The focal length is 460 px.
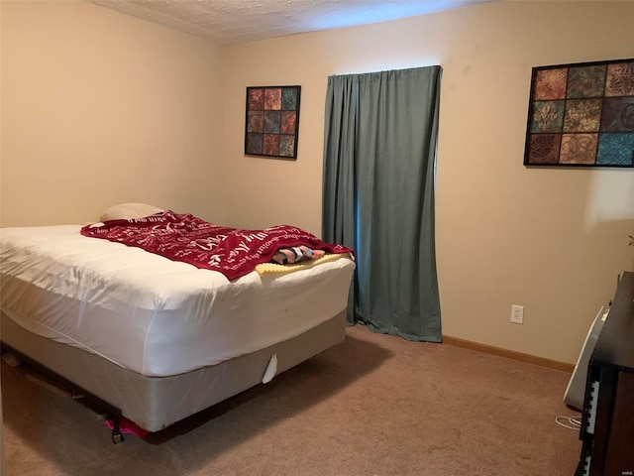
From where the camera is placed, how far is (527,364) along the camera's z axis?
3.01m

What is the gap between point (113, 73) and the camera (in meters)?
3.48

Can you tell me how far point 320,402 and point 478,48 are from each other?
242 cm

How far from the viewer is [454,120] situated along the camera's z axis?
318cm

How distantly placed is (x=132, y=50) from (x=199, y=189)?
1266mm

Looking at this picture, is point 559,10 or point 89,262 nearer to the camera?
point 89,262

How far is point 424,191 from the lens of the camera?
3303 mm

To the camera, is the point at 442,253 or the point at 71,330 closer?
the point at 71,330

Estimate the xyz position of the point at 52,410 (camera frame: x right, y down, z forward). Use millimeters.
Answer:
(-1260, 820, 2217)

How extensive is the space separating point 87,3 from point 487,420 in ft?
12.0

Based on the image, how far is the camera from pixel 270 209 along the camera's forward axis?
13.7ft

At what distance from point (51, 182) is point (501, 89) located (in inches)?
121

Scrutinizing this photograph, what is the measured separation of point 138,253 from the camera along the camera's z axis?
227 centimetres

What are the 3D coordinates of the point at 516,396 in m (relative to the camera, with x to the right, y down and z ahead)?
(1.11, 0.87, 2.57)

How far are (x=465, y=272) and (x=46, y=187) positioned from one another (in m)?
2.95

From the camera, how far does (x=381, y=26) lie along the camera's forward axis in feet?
11.2

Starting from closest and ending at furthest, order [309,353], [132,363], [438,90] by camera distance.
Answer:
[132,363], [309,353], [438,90]

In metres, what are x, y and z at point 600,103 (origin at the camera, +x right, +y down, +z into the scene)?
(1.62, -0.77, 2.65)

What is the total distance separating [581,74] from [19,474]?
3.37m

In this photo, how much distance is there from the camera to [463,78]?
3.12m

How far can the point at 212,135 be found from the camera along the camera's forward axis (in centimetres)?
431

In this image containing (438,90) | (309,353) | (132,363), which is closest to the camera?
(132,363)

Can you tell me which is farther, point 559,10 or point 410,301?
point 410,301
